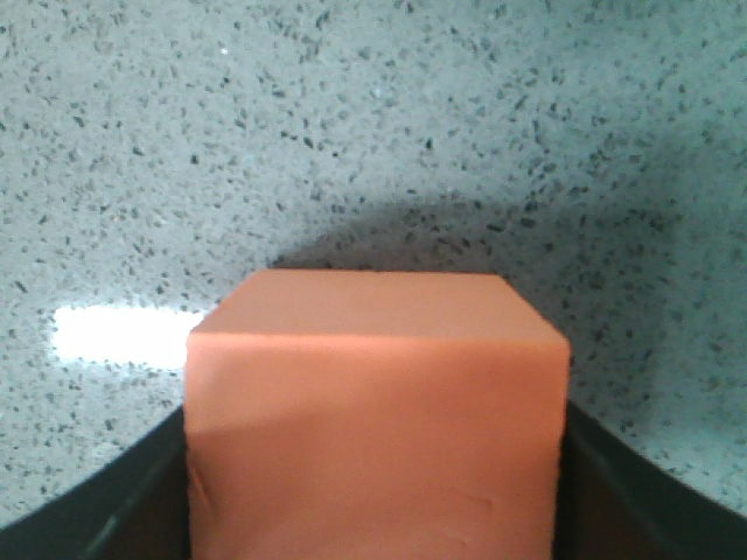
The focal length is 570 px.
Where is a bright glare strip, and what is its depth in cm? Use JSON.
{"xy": [97, 333], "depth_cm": 15.7}
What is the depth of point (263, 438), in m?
0.09
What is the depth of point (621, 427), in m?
0.15
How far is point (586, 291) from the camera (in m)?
0.15
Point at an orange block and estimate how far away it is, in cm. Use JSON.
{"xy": [375, 414], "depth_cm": 9.2}
